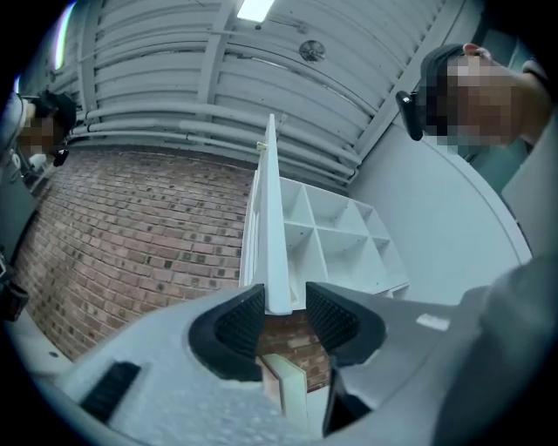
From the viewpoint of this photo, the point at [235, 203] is 89.2 cm away.
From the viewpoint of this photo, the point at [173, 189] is 76.3 cm away.
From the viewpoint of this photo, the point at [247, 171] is 116.4 cm away.
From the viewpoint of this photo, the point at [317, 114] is 121.4 cm away.
